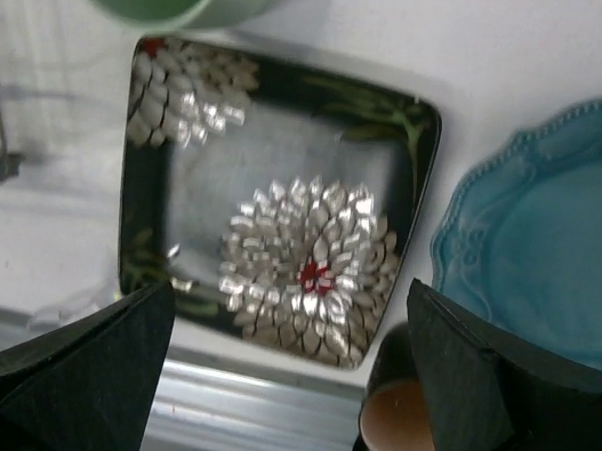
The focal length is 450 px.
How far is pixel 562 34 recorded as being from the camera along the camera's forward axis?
0.246 m

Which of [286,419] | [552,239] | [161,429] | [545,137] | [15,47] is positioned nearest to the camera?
[545,137]

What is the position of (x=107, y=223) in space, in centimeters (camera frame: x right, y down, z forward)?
(-14.9, -0.2, 34.8)

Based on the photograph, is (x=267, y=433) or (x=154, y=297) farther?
(x=267, y=433)

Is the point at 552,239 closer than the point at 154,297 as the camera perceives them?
No

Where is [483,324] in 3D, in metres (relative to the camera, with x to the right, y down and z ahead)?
(0.042, 0.023, 0.102)

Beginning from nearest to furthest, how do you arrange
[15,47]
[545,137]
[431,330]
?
[431,330]
[545,137]
[15,47]

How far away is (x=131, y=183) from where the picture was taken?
1.012ft

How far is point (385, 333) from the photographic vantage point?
324 millimetres

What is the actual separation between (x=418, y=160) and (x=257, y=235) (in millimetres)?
121

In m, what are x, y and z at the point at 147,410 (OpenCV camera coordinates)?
(-0.043, 0.052, 0.125)

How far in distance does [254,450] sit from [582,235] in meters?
0.312

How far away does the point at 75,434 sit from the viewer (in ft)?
0.282

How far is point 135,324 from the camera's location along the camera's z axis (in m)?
0.115

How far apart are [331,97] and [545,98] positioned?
123mm

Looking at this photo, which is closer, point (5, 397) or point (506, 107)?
point (5, 397)

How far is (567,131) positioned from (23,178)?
37.9 centimetres

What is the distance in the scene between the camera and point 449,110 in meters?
0.270

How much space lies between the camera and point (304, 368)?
354 millimetres

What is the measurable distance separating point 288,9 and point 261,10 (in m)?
0.017

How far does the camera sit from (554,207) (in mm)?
267

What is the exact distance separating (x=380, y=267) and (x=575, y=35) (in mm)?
171

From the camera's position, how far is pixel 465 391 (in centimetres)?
9.2
